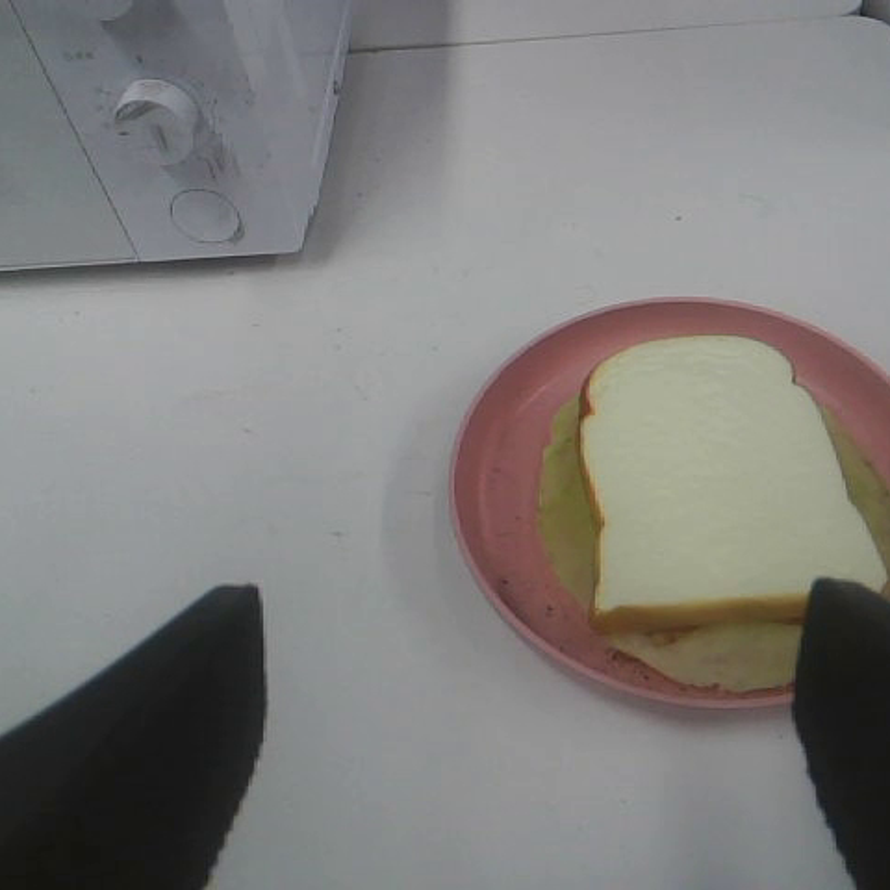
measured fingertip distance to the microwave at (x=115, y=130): 43 centimeters
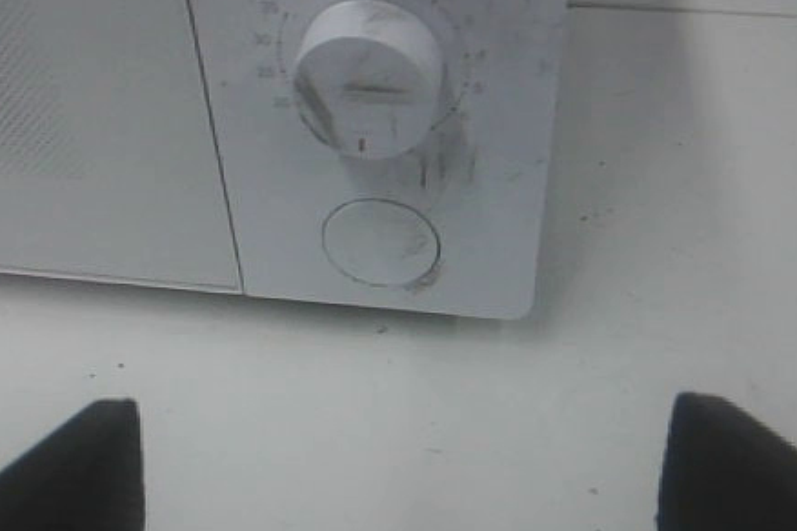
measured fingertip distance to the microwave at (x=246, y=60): 14 centimeters
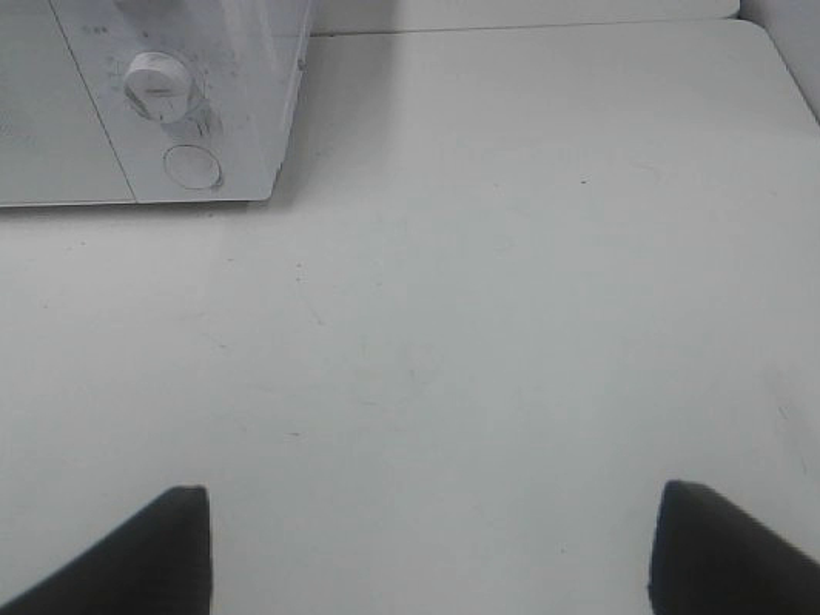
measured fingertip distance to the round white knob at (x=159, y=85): 39 centimeters
